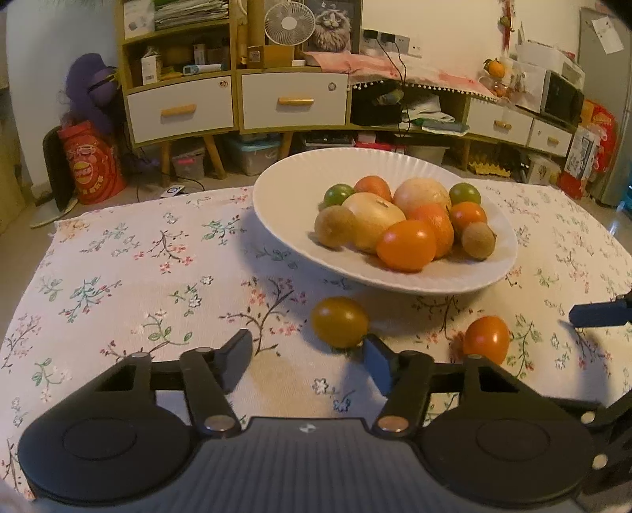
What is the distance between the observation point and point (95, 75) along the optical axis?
65.5cm

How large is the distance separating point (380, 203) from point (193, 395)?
17.3 centimetres

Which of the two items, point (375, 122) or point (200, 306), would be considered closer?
point (200, 306)

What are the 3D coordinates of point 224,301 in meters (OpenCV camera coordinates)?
(-0.053, 0.020, 0.182)

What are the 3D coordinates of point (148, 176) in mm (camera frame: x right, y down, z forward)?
(-600, -354, 958)

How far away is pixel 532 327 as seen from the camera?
0.163 metres

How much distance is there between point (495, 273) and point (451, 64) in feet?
4.859

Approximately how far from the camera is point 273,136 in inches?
39.50

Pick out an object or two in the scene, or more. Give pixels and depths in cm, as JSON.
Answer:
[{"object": "olive-brown tomato", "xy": [339, 322], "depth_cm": 15.3}, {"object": "floral tablecloth", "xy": [118, 276], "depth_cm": 19.3}]

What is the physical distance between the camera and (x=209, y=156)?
39.86 inches

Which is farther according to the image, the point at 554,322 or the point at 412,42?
the point at 412,42

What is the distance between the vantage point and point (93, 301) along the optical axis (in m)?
0.173

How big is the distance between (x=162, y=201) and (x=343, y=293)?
0.216m

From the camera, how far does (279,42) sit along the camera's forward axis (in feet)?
2.678

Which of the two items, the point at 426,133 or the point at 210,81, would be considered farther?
the point at 426,133

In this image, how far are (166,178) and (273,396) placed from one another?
3.511 feet

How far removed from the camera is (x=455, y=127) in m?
0.975

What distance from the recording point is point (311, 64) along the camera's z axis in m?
0.855
